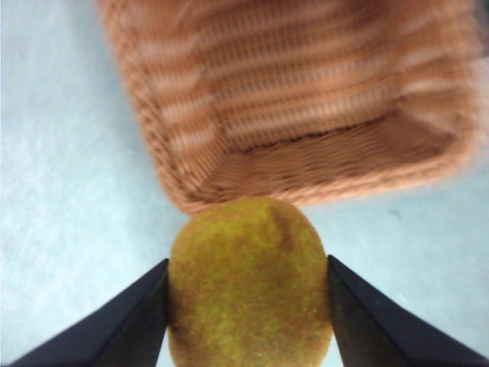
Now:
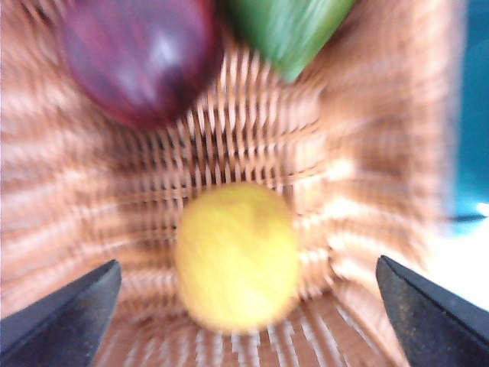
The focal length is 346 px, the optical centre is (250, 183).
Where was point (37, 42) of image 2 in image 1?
out of view
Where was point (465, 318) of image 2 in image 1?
on the gripper
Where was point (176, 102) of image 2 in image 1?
out of view
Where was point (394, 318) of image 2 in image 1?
on the gripper
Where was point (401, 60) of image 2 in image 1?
out of view
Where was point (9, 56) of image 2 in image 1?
out of view
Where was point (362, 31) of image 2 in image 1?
out of view
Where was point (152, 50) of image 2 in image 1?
out of view
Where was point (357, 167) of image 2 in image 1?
out of view
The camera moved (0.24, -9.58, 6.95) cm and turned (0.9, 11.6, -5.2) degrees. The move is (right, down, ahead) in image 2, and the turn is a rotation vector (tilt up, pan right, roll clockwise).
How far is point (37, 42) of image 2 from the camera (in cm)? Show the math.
In image 1: out of view, so can't triangulate
Estimated depth ≈ 16.0 cm
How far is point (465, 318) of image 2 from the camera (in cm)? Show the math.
In image 1: it moves with the camera, so can't triangulate
Estimated depth ≈ 8.0 cm
